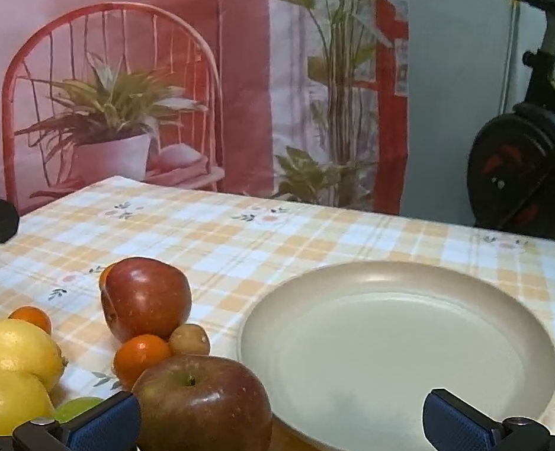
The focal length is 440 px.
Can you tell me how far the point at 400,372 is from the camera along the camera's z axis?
0.813 feet

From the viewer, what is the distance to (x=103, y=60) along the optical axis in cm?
68.7

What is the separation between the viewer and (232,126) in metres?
0.859

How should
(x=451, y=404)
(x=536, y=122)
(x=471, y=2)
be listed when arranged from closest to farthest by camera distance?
1. (x=451, y=404)
2. (x=536, y=122)
3. (x=471, y=2)

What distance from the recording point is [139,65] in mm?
723

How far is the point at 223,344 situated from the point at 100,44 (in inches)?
24.14

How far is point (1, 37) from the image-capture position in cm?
57.8

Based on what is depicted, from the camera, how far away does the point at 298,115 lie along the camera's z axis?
92.2 cm

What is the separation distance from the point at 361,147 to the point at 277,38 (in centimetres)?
32.9

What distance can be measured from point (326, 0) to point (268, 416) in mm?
895

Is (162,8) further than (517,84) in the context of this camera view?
No

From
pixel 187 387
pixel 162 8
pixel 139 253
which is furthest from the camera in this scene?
pixel 162 8

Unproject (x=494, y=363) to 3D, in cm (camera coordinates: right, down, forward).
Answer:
(13.7, 8.3, 24.4)

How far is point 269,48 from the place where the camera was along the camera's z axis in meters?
0.838

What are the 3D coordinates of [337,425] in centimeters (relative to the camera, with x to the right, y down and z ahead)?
(3.1, 10.3, 21.0)

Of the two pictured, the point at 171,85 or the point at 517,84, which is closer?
the point at 171,85

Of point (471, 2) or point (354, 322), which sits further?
point (471, 2)

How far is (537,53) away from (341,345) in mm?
1229

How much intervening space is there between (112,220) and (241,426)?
41.8 centimetres

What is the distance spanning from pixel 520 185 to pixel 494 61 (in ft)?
1.794

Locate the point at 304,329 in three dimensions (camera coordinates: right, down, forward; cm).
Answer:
(1.8, 6.9, 28.9)

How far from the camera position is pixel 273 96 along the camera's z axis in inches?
34.72

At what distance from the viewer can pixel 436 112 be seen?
147.7 cm
